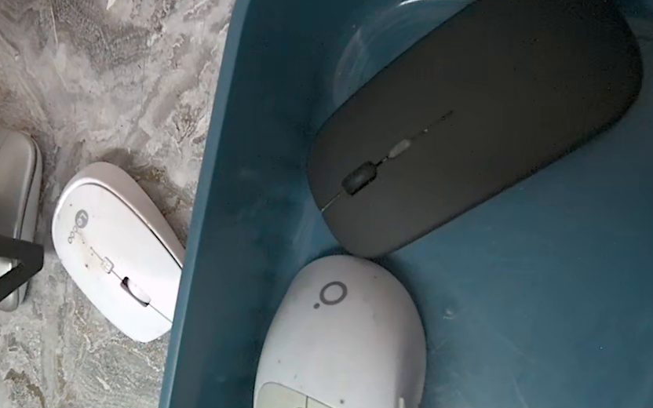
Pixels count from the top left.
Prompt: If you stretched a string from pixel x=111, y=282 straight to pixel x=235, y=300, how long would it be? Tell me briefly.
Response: Just about 3.5 inches.

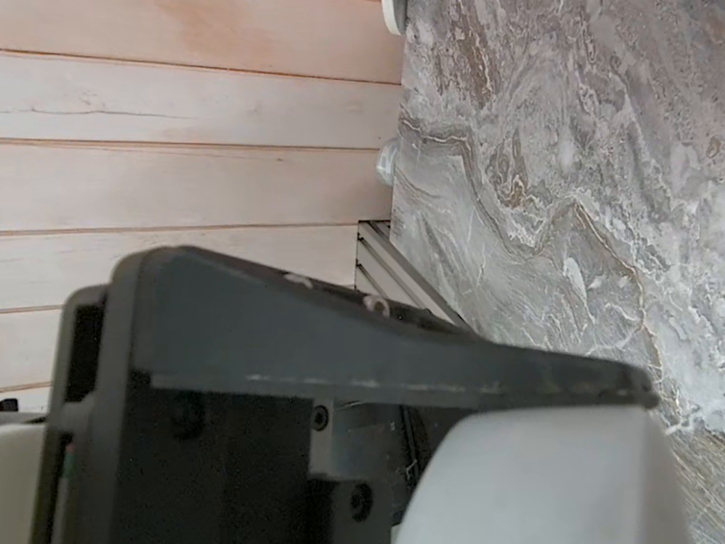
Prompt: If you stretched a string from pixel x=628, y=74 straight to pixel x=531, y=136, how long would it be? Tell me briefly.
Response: Just about 3.7 inches.

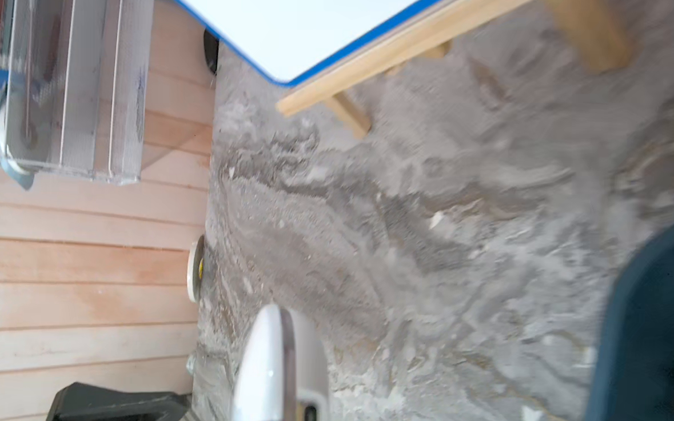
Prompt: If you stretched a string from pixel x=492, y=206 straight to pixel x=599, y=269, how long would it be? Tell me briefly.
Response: Just about 2.7 inches.

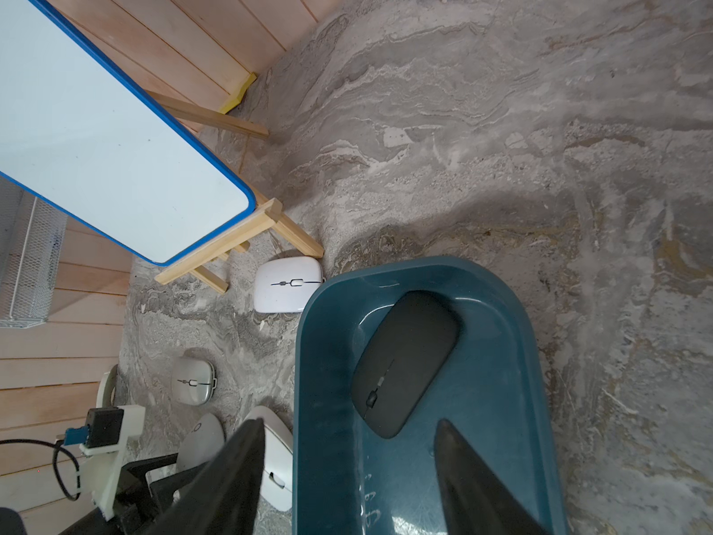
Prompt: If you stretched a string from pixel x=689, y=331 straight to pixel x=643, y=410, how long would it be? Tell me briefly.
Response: Just about 1.8 inches.

